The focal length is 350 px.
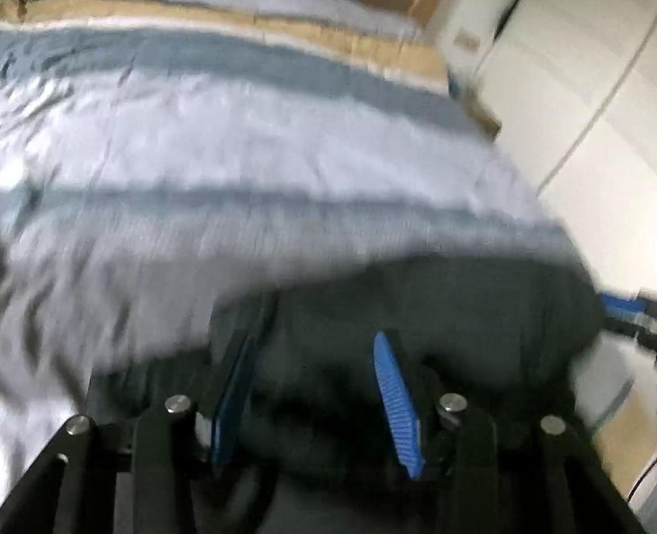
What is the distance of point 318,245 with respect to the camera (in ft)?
1.38

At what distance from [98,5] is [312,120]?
2.720ft

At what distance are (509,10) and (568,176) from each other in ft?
3.29

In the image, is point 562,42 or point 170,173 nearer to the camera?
point 170,173

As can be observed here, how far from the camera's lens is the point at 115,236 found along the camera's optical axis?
32.4 cm

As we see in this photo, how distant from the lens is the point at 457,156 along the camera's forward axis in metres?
0.76

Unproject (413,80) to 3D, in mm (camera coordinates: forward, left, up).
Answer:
(1051, -299, 636)

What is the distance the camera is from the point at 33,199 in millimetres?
299

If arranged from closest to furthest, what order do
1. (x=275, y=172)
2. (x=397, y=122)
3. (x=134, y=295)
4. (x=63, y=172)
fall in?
(x=134, y=295) → (x=63, y=172) → (x=275, y=172) → (x=397, y=122)

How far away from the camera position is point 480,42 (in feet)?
4.89

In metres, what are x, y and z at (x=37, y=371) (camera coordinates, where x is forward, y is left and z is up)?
(0.205, 0.240, -0.092)

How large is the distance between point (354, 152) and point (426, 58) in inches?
32.81

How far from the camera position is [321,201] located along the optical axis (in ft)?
1.56

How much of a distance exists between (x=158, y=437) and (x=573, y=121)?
1.71m

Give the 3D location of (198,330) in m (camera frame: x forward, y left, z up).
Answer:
(0.300, 0.118, -0.059)

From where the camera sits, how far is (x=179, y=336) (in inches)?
11.35

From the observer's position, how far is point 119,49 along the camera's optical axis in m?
0.55

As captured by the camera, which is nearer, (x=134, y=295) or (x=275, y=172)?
(x=134, y=295)

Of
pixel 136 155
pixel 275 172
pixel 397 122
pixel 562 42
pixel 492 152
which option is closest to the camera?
pixel 136 155

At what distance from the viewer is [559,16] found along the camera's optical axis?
3.510 ft

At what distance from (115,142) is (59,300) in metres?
0.26

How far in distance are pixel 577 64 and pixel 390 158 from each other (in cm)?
131.1

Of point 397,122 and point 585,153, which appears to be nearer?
point 397,122
